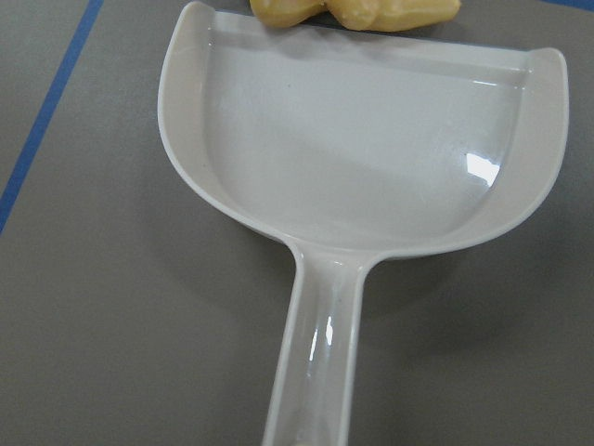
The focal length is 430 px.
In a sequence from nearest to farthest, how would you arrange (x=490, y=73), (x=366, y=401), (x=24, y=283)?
1. (x=366, y=401)
2. (x=24, y=283)
3. (x=490, y=73)

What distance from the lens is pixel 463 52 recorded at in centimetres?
28.9

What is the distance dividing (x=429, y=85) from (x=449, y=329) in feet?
0.516

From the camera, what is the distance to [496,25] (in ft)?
0.967

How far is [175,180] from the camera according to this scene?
277 mm

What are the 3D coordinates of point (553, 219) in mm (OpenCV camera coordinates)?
(156, -4, 262)

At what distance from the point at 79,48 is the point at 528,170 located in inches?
12.12

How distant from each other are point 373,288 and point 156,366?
0.440 feet

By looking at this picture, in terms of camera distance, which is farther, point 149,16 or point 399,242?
point 149,16

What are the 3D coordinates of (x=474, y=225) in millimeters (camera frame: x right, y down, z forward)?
(103, 0, 250)

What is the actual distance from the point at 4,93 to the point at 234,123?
0.533 feet

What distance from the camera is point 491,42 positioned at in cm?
29.2

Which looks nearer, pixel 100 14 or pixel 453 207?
pixel 453 207

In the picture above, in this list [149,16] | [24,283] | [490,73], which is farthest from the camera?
[149,16]

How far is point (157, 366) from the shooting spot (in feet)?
0.818

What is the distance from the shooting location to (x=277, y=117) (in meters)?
0.285

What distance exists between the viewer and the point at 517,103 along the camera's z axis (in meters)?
0.281

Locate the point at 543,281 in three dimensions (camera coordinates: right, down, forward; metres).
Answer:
(0.145, 0.033, 0.254)

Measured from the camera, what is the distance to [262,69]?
0.294 metres

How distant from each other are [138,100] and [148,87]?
11 millimetres

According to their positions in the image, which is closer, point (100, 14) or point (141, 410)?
point (141, 410)

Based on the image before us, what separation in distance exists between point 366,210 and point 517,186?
89 mm

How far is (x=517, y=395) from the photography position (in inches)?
9.41
